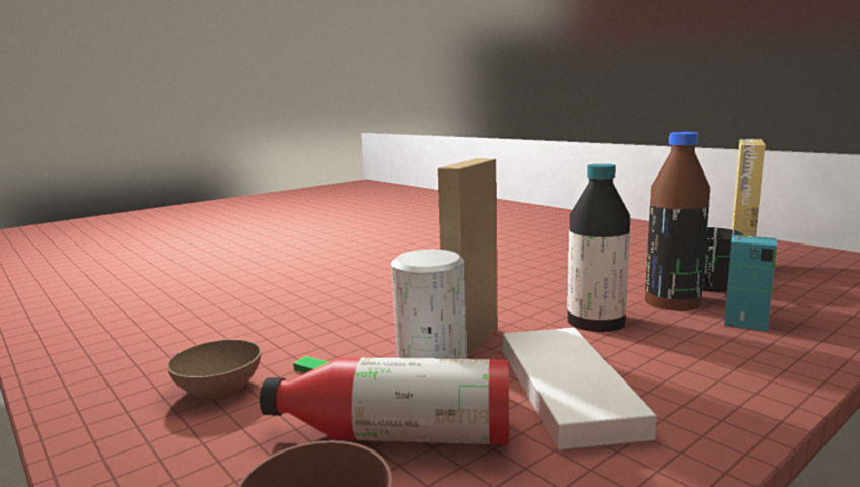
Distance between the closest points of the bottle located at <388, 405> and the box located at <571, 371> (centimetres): 2.6 centimetres
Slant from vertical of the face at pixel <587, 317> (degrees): 1 degree
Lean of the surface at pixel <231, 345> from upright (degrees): 15 degrees
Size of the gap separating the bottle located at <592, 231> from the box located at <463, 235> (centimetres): 8.5 centimetres
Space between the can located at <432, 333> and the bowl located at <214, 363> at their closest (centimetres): 12.9 centimetres
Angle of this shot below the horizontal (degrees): 14 degrees
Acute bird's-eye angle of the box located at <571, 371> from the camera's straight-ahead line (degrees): 6 degrees
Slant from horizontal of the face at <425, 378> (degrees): 32 degrees
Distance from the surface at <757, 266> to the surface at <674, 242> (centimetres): 9.2 centimetres
